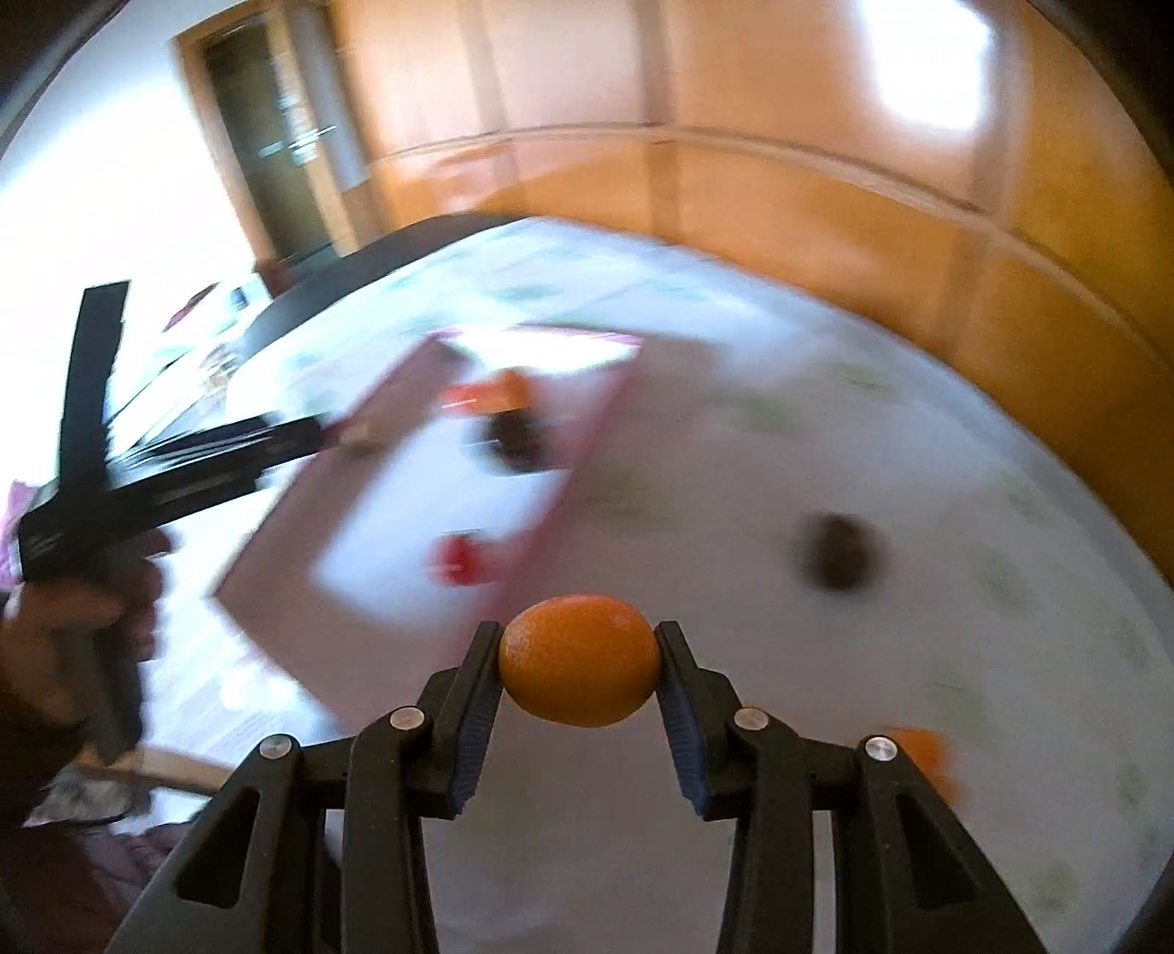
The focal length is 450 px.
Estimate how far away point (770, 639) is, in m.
0.20
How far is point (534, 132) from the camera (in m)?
0.53
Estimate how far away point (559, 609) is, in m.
0.10
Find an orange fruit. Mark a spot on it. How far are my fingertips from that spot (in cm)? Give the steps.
Where the fingertips would meet: at (581, 636), depth: about 12.9 cm
Orange fruit: at (577, 660), depth: about 9.5 cm
Ahead = object depth - fingertip depth = 9.5 - 12.9 = -3.4 cm
Right of the fingertips: about -0.1 cm
Down from the fingertips: about -0.4 cm
Total distance = sqrt(ahead^2 + right^2 + down^2) = sqrt((-3.4)^2 + (-0.1)^2 + (-0.4)^2) = 3.4 cm
